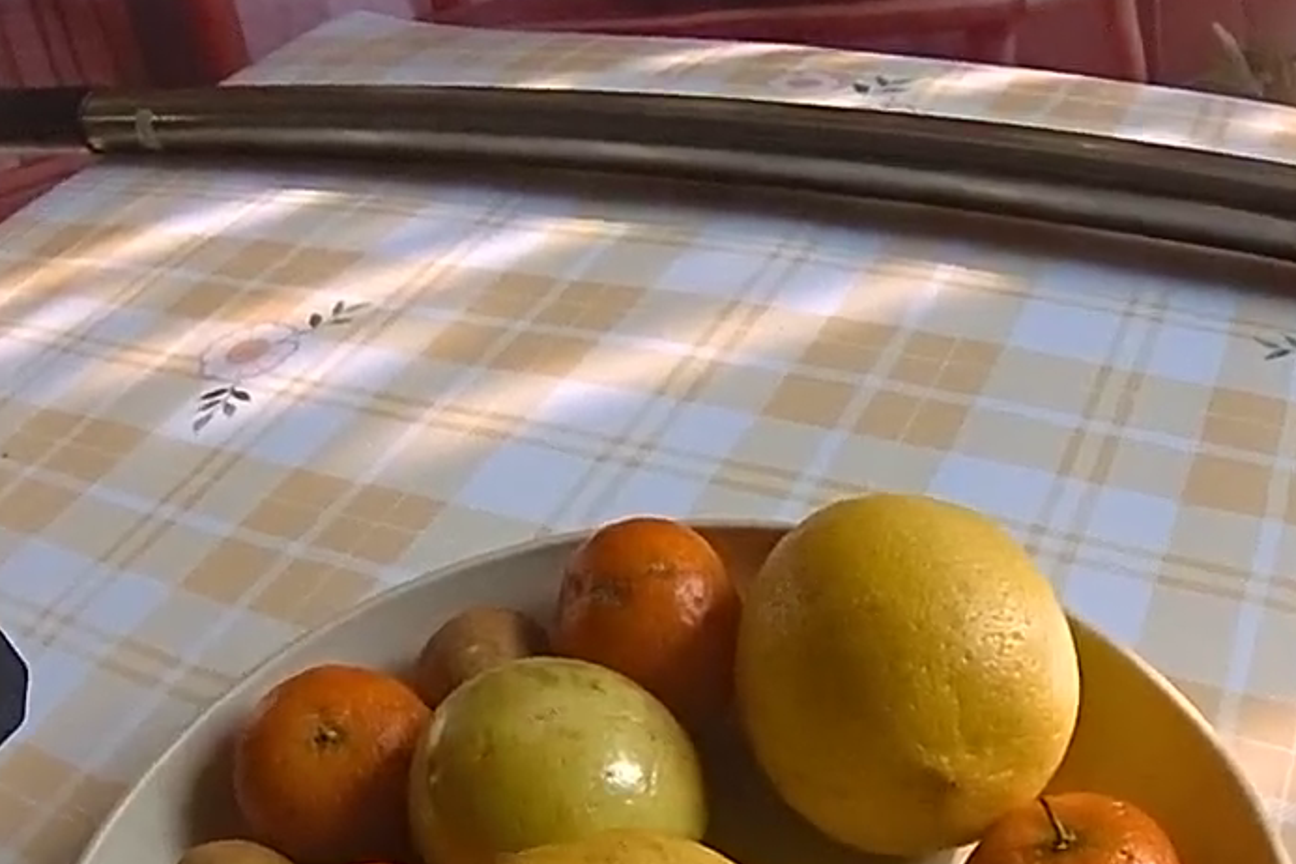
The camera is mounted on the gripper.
Q: Judging by the image, how wide do you think the large yellow citrus at column 907, row 666 is (cm)? Just the number.
A: 5.3
Q: Find the distance between the large yellow citrus at column 907, row 666 and the camera. Report lengths in cm. Just the number.
A: 20.5
